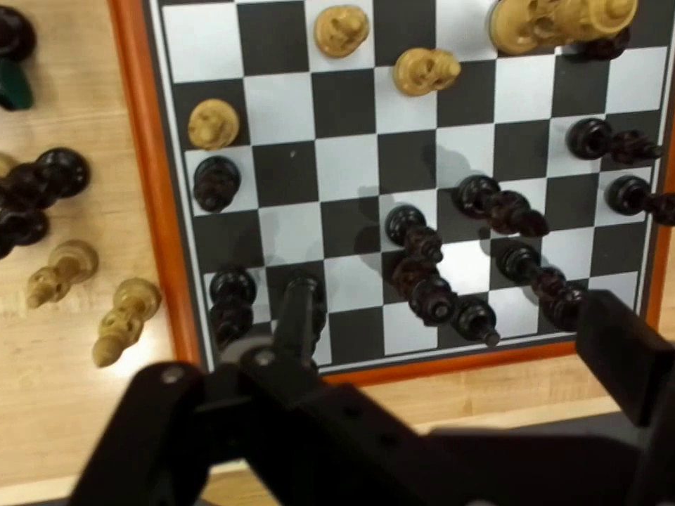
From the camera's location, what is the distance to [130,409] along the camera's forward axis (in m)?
0.10

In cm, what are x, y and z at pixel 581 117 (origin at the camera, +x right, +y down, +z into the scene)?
(16.4, -9.1, 34.2)

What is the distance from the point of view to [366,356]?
1.239ft

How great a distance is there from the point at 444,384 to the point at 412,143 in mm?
198

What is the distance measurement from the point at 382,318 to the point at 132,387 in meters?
0.28

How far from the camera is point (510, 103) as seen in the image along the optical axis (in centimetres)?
33.3

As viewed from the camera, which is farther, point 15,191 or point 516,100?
point 516,100

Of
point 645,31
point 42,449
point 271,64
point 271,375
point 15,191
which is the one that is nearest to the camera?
point 271,375

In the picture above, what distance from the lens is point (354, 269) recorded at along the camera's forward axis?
355 millimetres

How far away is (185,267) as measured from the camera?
339 millimetres

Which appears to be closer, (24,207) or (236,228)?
(24,207)

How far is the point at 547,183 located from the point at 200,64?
239mm

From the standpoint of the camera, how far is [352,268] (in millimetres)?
354

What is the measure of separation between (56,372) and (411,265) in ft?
0.85

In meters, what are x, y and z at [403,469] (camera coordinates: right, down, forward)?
(0.010, 0.032, 0.076)

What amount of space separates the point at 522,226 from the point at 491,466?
0.21 meters

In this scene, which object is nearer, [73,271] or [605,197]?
[73,271]

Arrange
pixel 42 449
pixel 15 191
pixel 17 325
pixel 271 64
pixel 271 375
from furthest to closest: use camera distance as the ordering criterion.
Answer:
pixel 42 449 > pixel 17 325 > pixel 271 64 > pixel 15 191 > pixel 271 375

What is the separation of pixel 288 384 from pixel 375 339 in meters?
0.27

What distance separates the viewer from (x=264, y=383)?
107mm

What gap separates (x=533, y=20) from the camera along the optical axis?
0.27m

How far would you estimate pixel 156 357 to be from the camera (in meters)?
0.37

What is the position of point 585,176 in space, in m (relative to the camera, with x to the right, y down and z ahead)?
(0.173, -0.053, 0.355)
